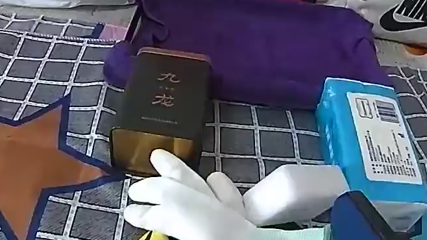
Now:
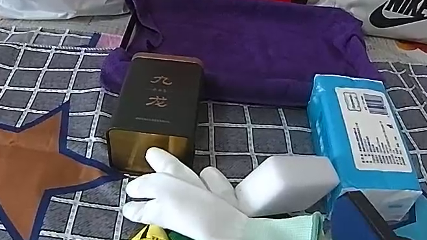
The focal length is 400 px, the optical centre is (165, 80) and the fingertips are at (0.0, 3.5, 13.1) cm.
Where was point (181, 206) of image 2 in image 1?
[188, 214]
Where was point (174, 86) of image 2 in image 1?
[182, 84]
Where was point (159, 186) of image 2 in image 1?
[164, 191]
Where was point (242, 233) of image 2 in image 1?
out of view
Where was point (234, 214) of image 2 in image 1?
[242, 223]
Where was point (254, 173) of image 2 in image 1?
[264, 181]
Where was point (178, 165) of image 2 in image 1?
[184, 169]
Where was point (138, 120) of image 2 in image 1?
[143, 119]
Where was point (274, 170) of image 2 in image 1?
[285, 180]
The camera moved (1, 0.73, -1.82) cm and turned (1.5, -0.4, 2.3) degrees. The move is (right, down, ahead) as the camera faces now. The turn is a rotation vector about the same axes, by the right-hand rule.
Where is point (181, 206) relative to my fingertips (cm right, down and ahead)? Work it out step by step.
Match in image 1: (188, 214)
Lens distortion: small
Corrected for the turn = (188, 214) rotated by (-1.5, 0.4, -2.3) degrees = (197, 225)
Shift in y = 225 − 206 = 19 px
Pixels from centre = 225 − 80 = 145 px
Depth = (focal length × move down − pixels from centre × move ahead) / shift = (400 × 0.73 − 145 × (-1.82)) / 19 = (292 − (-263.9)) / 19 = 555.9 / 19 = 29.3 cm
Right of the camera ≈ 1.2 cm
Down from the camera ≈ 9.6 cm
Offset = (right, down, depth) − fingertips = (1.2, 9.6, 29.3) − (0.0, 3.5, 13.1) = (1.2, 6.1, 16.2) cm
Between the fingers? no
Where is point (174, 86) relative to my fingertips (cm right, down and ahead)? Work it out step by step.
Match in image 1: (182, 84)
Lens distortion: small
Corrected for the turn = (182, 84) rotated by (-1.5, 0.4, -2.3) degrees = (185, 94)
Shift in x = 185 − 174 = 11 px
Pixels from centre = 185 − 165 = 20 px
Depth = (focal length × move right − pixels from centre × move ahead) / shift = (400 × 1 − 20 × (-1.82)) / 11 = (400 − (-36.4)) / 11 = 436.4 / 11 = 39.7 cm
Right of the camera = (x − centre x) × depth / focal length = (174 − 165) × 39.7 / 400 = 0.9 cm
Down from the camera = (y − centre y) × depth / focal length = (86 − 80) × 39.7 / 400 = 0.6 cm
Offset = (right, down, depth) − fingertips = (0.9, 0.6, 39.7) − (0.0, 3.5, 13.1) = (0.9, -2.9, 26.6) cm
Between the fingers? no
